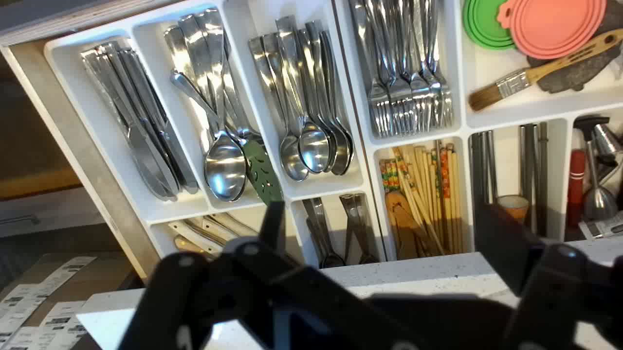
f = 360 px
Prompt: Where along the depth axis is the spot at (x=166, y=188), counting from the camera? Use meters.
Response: 0.541 m

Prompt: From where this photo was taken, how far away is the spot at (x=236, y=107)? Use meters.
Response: 0.465 m

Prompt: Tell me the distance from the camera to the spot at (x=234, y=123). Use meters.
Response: 0.475 m

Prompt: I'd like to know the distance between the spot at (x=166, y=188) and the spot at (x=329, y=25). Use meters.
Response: 0.338 m

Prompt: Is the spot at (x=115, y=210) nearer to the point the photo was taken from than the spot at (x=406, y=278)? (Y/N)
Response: N

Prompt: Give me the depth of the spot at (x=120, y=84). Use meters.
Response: 0.466 m

